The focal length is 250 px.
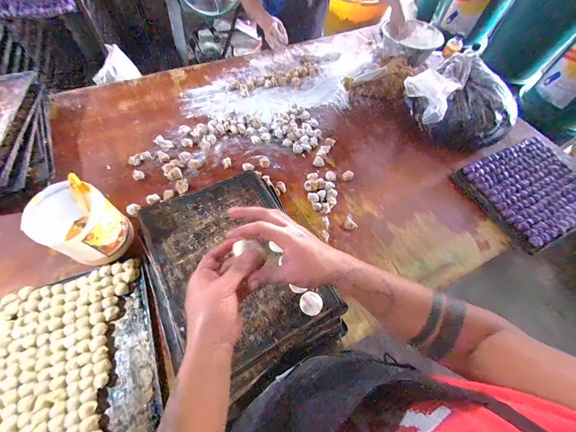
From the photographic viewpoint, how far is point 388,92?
101.1 centimetres

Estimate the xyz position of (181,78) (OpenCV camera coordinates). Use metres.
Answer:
(-0.443, -0.574, 1.032)

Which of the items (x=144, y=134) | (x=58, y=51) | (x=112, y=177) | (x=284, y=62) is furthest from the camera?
(x=58, y=51)

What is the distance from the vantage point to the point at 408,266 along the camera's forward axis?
0.651m

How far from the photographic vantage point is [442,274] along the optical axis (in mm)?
646

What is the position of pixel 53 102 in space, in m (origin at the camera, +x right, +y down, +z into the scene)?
(-0.875, -0.422, 0.926)

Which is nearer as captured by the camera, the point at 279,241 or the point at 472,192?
the point at 279,241

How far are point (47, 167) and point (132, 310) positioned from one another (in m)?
0.519

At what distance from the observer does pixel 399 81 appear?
996 millimetres

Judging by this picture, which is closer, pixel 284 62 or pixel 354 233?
pixel 354 233

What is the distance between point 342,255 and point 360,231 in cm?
33.9

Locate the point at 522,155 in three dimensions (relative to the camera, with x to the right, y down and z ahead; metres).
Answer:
(0.826, -0.212, 0.873)

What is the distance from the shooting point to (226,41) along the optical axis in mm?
1855

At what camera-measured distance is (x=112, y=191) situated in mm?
743

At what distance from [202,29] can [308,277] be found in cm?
205.3

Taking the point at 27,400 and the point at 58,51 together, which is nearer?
the point at 27,400

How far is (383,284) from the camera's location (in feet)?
1.183

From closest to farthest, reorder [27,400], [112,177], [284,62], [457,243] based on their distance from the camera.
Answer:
[27,400]
[457,243]
[112,177]
[284,62]

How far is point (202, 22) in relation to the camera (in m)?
1.688

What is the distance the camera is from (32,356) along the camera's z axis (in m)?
0.517

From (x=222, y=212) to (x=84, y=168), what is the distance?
49.5 centimetres

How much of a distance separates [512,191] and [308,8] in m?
1.131

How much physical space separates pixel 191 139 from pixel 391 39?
3.121ft
